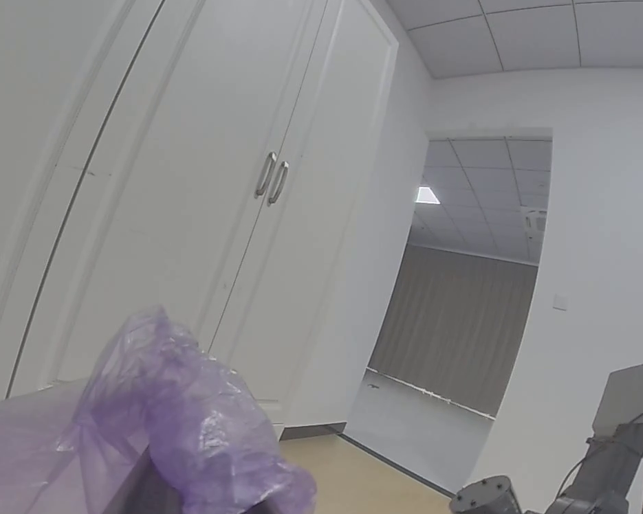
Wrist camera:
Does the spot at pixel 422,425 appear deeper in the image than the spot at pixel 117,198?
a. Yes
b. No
a. Yes

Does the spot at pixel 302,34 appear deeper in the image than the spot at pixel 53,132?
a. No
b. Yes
b. Yes

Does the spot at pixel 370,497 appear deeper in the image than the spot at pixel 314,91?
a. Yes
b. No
a. Yes

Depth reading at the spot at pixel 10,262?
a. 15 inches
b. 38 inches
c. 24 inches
a. 15 inches

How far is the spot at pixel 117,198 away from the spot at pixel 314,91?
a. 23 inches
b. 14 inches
a. 23 inches

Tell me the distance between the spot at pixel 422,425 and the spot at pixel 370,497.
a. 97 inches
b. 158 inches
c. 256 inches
a. 97 inches

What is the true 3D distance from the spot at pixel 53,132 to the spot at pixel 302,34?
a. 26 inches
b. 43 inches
a. 26 inches

